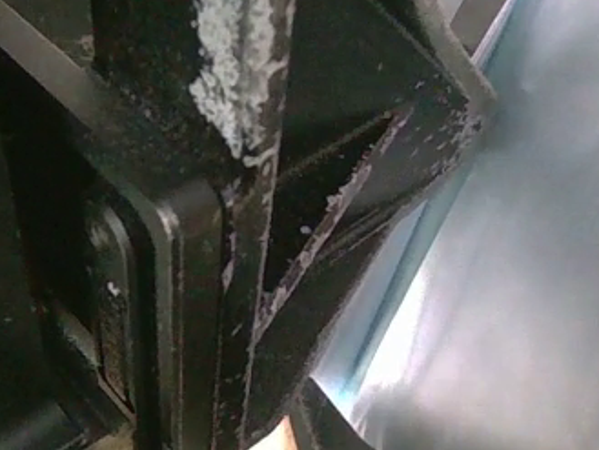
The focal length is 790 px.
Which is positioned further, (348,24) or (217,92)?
(348,24)

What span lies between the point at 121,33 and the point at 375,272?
0.111 m

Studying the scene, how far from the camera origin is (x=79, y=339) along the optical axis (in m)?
0.084

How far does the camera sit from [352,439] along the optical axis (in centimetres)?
10.6

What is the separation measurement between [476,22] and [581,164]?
3.5cm

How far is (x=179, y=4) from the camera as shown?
0.055 m

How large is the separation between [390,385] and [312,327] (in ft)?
0.201

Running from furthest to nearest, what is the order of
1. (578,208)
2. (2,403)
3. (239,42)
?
1. (578,208)
2. (2,403)
3. (239,42)

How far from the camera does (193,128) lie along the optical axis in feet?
0.200

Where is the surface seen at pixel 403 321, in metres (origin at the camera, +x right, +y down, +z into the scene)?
(0.022, 0.020, 0.166)

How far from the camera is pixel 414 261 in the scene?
16.5 cm

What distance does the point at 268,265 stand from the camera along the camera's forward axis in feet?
0.294

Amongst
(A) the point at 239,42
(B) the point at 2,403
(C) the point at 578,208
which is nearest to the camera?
(A) the point at 239,42

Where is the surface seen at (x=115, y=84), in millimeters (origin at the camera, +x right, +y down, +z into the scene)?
(-16, -12, 67)

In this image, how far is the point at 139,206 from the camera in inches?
2.37

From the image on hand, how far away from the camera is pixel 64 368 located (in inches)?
3.34

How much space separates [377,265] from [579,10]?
0.202 ft

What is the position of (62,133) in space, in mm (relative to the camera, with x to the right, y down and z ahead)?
(-19, -7, 64)

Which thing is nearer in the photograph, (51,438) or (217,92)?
(217,92)

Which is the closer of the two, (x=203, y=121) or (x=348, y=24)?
(x=203, y=121)

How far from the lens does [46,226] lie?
2.95 inches
